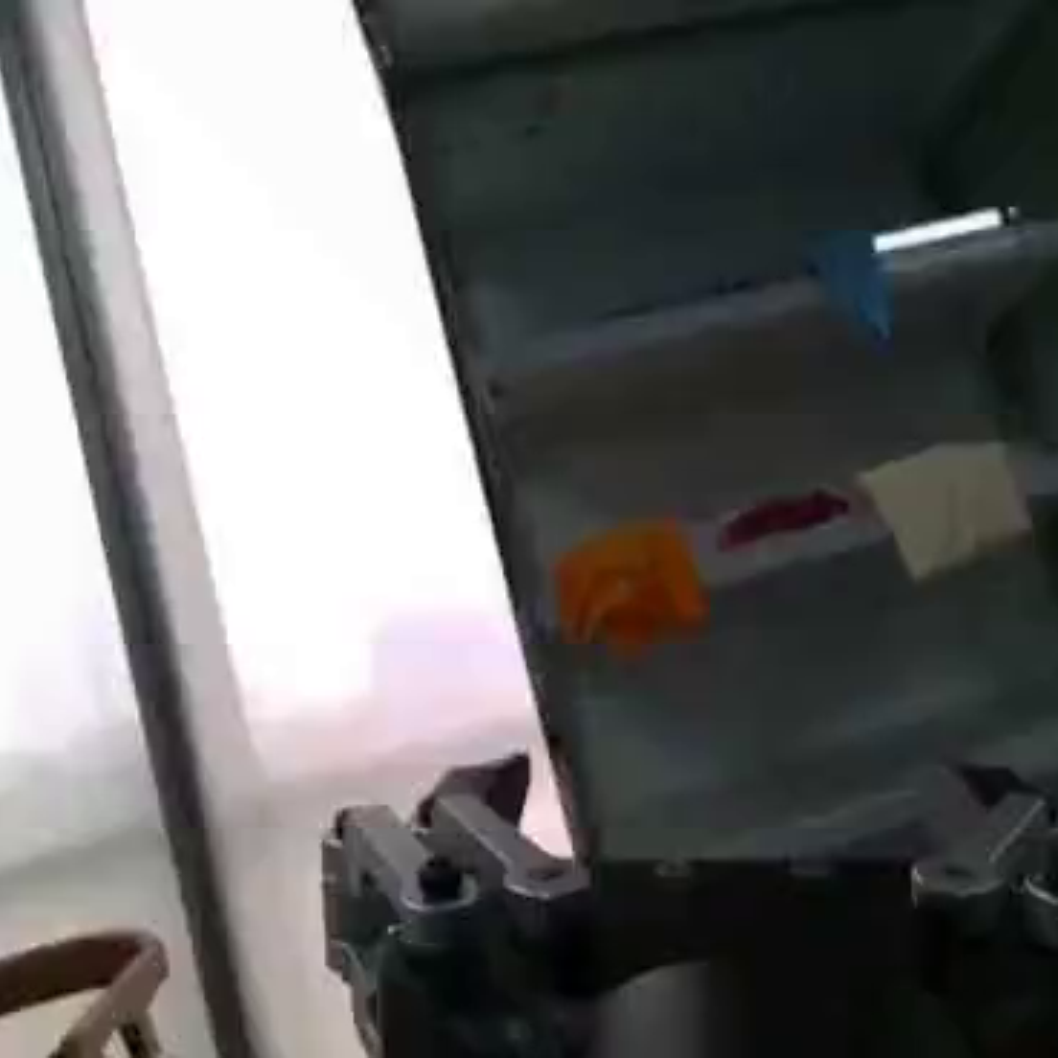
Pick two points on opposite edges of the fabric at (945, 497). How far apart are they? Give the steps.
Actual size ≈ 14.9 cm
Opposite edges: (926, 452), (970, 555)
Apparent size = √((970 − 926)² + (555 − 452)²) = 112 px
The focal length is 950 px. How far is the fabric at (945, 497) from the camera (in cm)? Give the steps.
Depth = focal length × actual size / apparent size = 950 × 14.9 / 112 = 126.4 cm
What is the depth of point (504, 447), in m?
1.59
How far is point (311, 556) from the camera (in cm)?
174.4
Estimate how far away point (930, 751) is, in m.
1.38
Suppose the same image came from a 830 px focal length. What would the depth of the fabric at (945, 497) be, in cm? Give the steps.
Depth = focal length × actual size / apparent size = 830 × 14.9 / 112 = 110.4 cm
